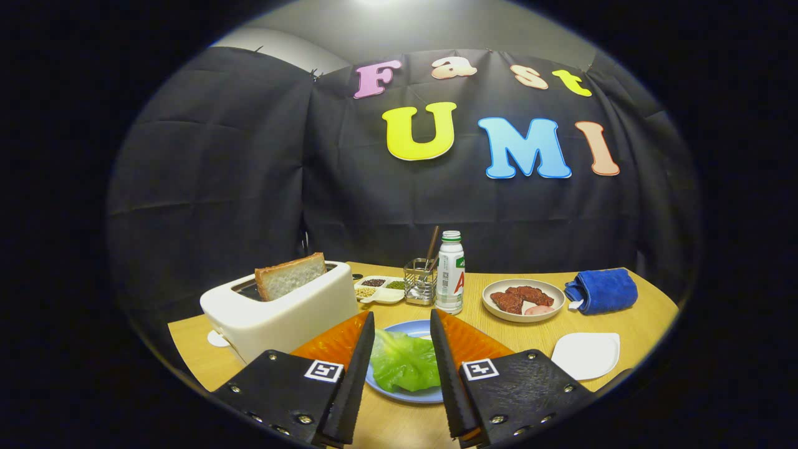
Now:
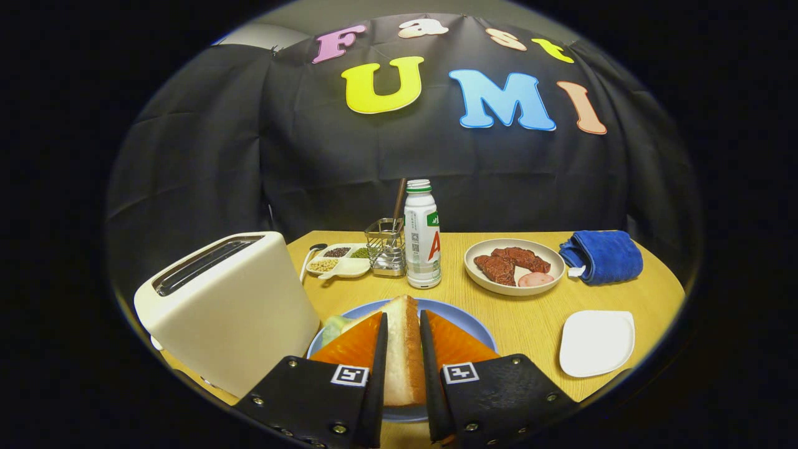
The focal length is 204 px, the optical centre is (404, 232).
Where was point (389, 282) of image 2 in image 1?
[419, 309]
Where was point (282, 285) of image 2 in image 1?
[347, 302]
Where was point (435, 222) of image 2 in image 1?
[462, 264]
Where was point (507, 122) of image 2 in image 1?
[528, 172]
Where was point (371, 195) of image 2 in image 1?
[405, 236]
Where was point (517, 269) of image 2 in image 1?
[525, 303]
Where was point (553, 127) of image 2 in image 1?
[569, 174]
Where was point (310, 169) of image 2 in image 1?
[351, 206]
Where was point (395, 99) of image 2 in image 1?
[431, 148]
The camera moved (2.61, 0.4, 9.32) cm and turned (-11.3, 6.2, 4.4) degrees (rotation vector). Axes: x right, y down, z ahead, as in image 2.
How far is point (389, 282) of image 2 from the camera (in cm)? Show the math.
Match in image 1: (419, 309)
Lens distortion: too large to triangulate
Depth by eye ≈ 38.1 cm
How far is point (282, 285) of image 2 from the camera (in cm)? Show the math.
Match in image 1: (347, 302)
Lens distortion: too large to triangulate
Depth by eye ≈ 18.3 cm
